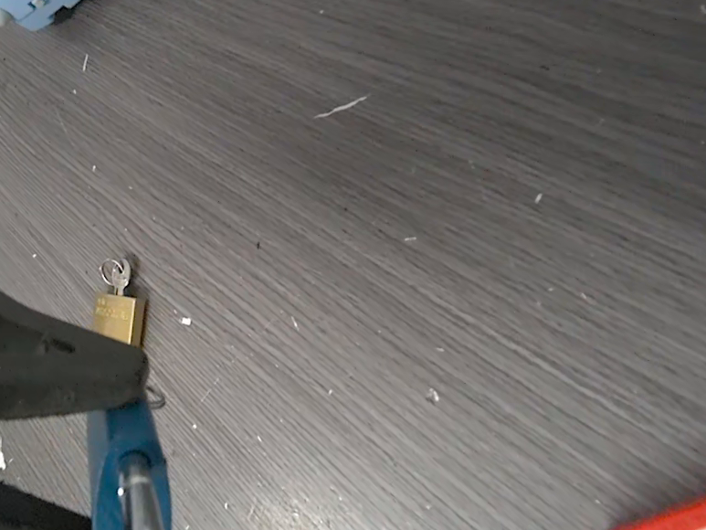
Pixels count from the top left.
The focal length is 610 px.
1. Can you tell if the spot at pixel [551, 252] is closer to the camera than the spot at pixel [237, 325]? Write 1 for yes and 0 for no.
1
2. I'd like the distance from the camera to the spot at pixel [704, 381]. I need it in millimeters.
207 mm.
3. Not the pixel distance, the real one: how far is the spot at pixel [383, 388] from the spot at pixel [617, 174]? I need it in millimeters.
99 mm.
